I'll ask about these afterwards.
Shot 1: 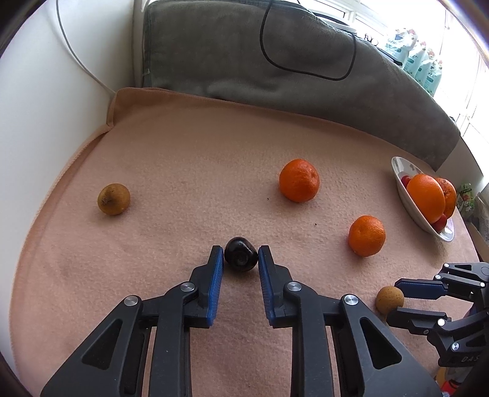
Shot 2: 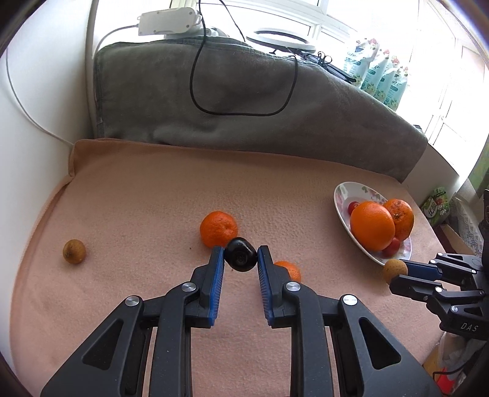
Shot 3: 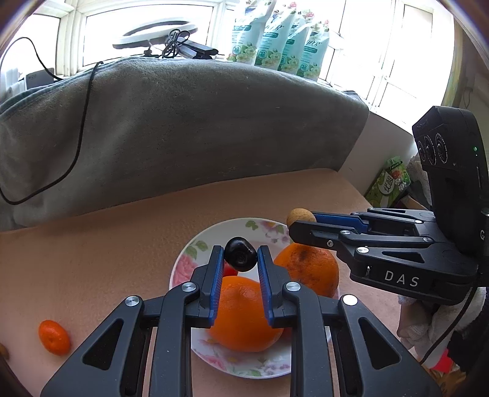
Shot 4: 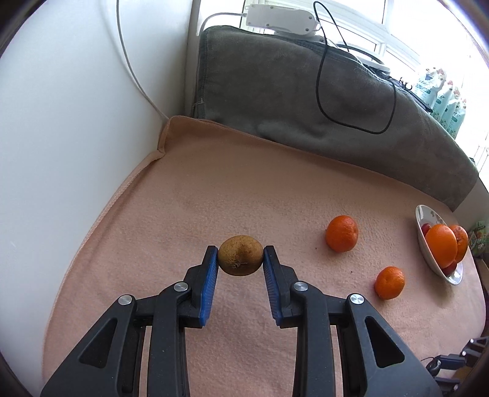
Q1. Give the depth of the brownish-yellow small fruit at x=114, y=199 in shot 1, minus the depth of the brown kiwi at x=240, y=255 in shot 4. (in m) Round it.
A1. 0.02 m.

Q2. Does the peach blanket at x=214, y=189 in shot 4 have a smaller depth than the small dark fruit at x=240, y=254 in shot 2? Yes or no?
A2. No.

